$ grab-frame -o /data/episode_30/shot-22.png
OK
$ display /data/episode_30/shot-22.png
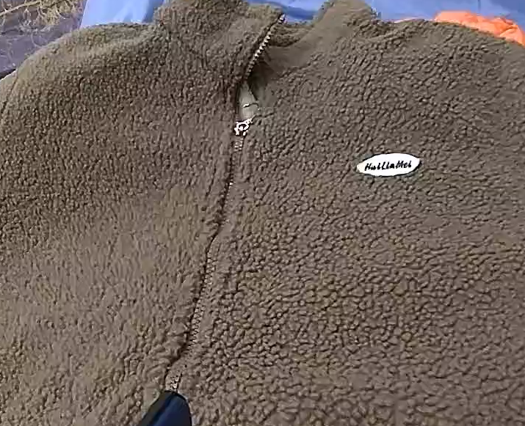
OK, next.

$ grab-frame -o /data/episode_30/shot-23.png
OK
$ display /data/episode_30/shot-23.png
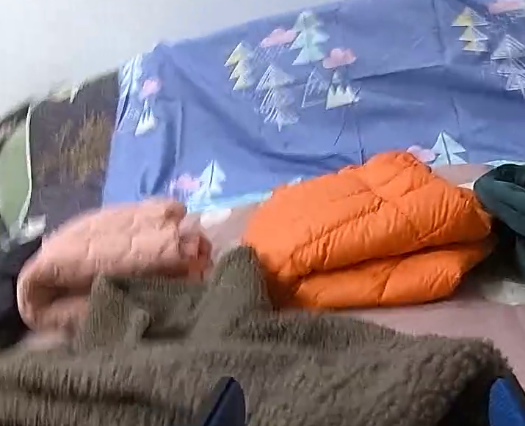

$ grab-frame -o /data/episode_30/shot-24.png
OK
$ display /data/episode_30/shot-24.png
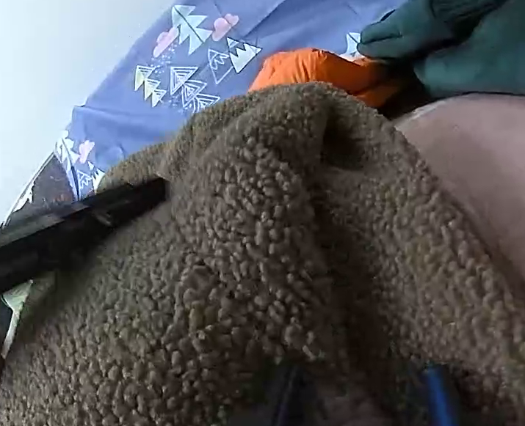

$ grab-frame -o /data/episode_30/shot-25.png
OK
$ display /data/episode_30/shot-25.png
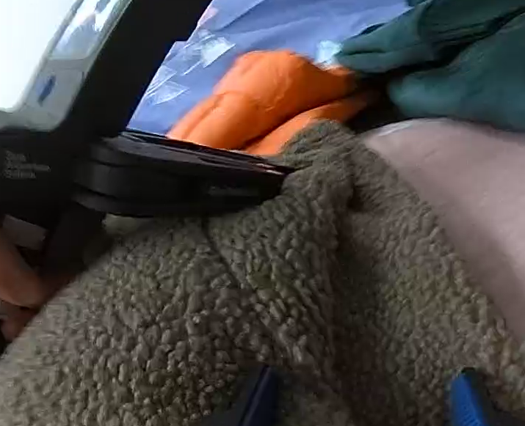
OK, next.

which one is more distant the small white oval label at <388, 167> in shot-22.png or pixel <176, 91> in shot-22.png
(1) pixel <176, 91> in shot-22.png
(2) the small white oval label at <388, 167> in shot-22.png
(1) pixel <176, 91> in shot-22.png
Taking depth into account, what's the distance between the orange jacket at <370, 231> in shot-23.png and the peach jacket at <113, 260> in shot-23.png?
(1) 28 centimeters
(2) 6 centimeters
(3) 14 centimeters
(1) 28 centimeters
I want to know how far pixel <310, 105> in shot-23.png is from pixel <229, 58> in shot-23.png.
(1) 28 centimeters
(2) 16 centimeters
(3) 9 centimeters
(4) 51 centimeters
(1) 28 centimeters
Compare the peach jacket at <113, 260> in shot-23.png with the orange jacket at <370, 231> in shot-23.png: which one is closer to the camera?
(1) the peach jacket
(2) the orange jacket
(2) the orange jacket
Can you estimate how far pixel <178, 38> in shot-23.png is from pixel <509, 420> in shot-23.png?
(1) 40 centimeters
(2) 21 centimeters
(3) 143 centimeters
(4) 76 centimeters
(3) 143 centimeters
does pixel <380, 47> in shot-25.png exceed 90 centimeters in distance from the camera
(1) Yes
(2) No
(2) No
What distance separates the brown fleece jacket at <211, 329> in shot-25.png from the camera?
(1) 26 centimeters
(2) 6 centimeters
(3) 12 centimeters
(3) 12 centimeters
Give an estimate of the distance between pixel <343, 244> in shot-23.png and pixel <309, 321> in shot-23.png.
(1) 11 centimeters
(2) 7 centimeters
(1) 11 centimeters
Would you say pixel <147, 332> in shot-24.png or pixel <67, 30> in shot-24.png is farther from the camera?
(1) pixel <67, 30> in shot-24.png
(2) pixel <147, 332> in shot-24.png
(1) pixel <67, 30> in shot-24.png
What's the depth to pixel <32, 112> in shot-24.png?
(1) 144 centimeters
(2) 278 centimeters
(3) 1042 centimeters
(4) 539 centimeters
(1) 144 centimeters
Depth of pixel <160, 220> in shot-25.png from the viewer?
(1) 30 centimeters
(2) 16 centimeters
(2) 16 centimeters
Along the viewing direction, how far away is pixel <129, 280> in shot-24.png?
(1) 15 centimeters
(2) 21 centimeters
(1) 15 centimeters
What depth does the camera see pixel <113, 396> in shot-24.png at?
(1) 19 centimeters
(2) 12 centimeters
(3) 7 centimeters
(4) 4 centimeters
(2) 12 centimeters
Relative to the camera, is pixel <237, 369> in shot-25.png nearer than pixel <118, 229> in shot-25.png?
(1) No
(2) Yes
(2) Yes
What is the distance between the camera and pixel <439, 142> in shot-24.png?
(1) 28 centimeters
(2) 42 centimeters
(1) 28 centimeters
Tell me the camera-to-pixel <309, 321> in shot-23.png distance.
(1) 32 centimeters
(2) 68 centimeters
(1) 32 centimeters
